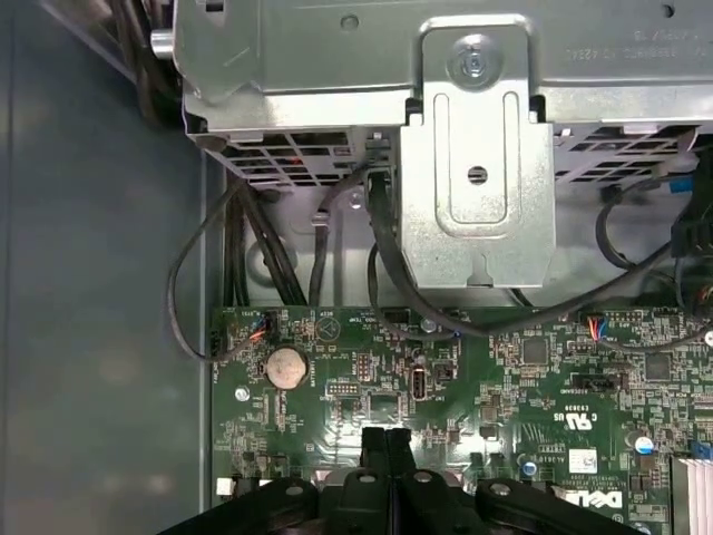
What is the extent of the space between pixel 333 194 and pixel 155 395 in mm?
124

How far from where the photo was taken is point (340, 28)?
0.473 feet

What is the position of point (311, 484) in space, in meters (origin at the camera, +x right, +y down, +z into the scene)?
(-0.010, 0.052, 0.107)

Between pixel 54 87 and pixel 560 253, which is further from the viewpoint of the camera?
pixel 560 253

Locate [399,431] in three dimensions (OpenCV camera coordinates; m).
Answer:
(0.015, 0.053, 0.146)

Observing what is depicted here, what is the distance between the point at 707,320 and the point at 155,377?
252 mm

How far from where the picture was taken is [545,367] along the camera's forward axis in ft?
0.706

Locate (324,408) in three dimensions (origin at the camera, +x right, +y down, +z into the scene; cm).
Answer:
(-1.5, 6.8, 22.2)

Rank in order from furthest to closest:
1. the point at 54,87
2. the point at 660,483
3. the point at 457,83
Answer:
the point at 660,483 → the point at 457,83 → the point at 54,87

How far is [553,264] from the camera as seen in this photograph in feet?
0.751

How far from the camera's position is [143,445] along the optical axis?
0.167 metres

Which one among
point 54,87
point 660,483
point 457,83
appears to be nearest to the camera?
point 54,87

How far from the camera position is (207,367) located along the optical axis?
22.5 cm

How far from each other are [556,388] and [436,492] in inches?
5.45

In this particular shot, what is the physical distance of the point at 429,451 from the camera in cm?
21.7

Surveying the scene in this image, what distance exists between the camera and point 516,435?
0.215 m

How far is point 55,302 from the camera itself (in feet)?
0.391

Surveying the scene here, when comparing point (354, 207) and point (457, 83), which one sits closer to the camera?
point (457, 83)

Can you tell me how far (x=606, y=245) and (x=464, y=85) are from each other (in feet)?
0.371

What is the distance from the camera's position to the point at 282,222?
24.3cm

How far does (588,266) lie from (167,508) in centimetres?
22.9

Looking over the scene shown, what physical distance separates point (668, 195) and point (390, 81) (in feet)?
0.575

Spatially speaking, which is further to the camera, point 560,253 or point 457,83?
point 560,253
